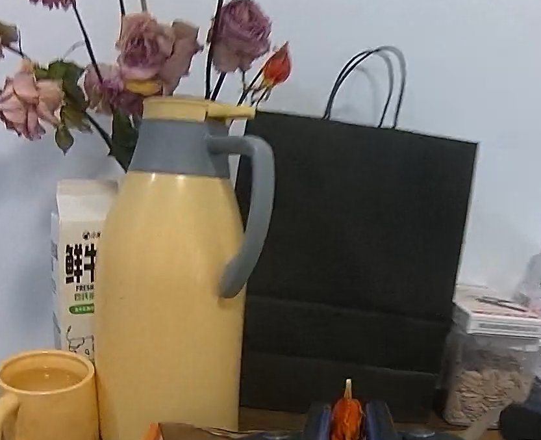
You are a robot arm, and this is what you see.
The camera sees pixel (375, 269) at a depth of 50.7 cm.
The camera sees pixel (495, 120) at a depth of 58.9 cm.
The camera sees pixel (124, 255) at a depth of 37.7 cm.
The camera sees pixel (73, 418) at a depth of 36.3 cm.
The camera sees pixel (183, 117) at a depth of 38.7 cm.
